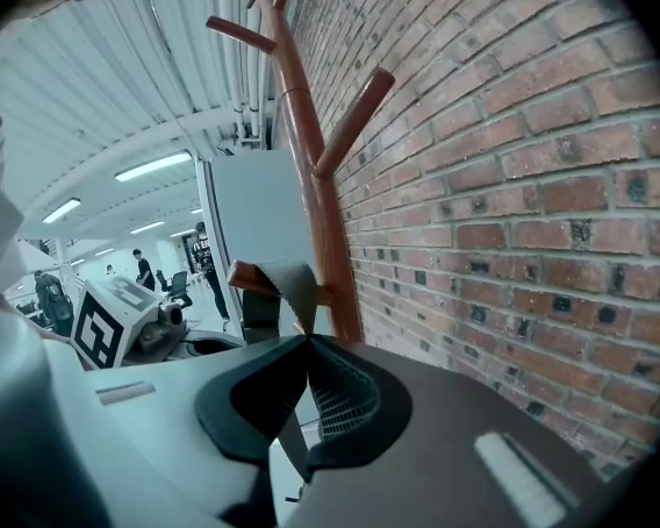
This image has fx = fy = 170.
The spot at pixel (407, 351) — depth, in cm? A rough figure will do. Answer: Estimated at 62 cm.
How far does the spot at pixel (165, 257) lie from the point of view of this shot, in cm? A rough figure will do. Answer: Its depth is about 394 cm.
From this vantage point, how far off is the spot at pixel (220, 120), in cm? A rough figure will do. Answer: About 150 cm.
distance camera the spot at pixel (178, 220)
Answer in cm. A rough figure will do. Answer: Its depth is about 369 cm.
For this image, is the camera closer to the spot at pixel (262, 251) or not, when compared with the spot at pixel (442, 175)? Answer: No
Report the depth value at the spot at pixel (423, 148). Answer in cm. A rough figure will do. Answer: Depth: 34 cm.
